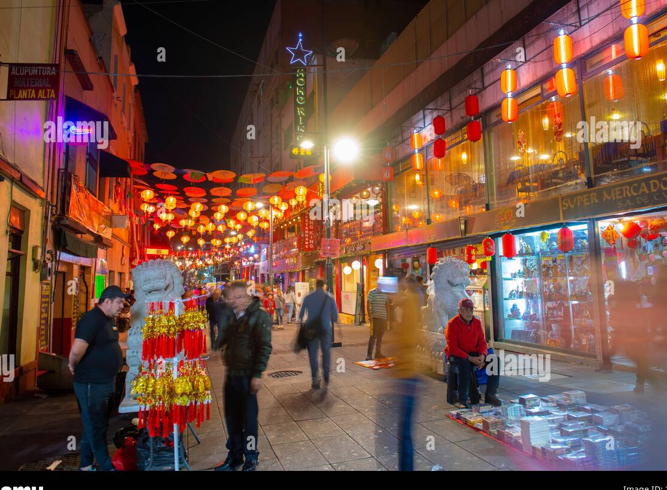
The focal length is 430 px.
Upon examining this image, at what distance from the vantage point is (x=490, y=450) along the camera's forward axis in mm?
5113

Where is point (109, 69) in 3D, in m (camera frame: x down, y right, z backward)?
(-7.65, -9.69, -18.61)

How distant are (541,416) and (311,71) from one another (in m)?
26.0

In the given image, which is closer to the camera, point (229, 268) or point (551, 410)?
point (551, 410)

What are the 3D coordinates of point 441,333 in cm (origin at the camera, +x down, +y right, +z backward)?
(184, 226, -889)

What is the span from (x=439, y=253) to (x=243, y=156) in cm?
5231

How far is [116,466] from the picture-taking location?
4667 millimetres

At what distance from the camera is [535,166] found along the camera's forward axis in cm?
1145

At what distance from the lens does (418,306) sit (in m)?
5.51

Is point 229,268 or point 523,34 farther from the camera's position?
point 229,268

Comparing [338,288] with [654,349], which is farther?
[338,288]

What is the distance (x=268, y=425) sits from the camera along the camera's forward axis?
637 cm

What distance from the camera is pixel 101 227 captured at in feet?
52.1

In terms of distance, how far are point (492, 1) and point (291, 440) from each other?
1234 cm

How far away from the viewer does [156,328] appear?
16.5 feet

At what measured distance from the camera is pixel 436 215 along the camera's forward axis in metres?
15.8

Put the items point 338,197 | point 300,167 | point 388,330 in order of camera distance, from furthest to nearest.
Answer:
1. point 300,167
2. point 338,197
3. point 388,330

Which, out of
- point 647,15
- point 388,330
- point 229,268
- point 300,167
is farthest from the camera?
point 229,268

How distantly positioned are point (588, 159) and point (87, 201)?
14028 mm

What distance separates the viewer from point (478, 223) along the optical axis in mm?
12744

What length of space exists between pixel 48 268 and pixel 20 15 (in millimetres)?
5568

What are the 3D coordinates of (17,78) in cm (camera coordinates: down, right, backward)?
(-293, -555, -758)

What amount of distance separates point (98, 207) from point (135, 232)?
1514 centimetres
